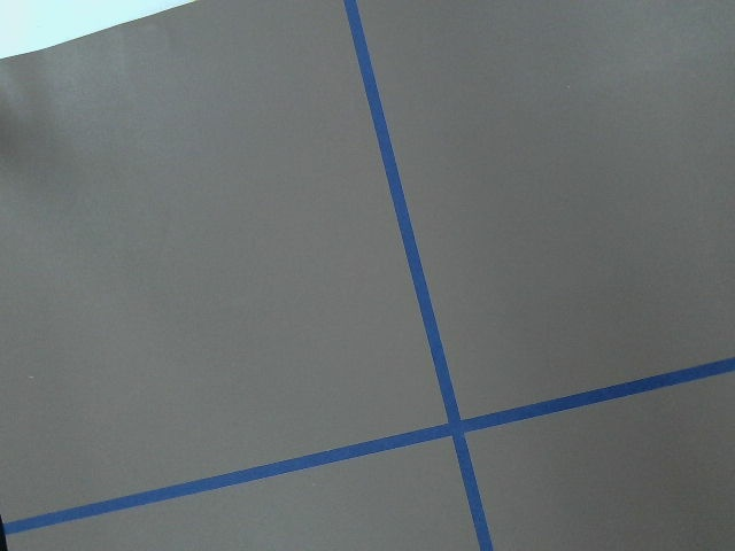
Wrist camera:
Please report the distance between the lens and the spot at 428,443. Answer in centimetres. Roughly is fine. approximately 43 cm
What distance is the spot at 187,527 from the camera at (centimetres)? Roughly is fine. approximately 45 cm
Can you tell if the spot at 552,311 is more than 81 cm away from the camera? no
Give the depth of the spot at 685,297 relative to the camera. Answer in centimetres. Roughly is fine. approximately 42 cm
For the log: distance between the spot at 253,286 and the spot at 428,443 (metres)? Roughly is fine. approximately 0.19 m
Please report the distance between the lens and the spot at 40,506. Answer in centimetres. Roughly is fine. approximately 46 cm
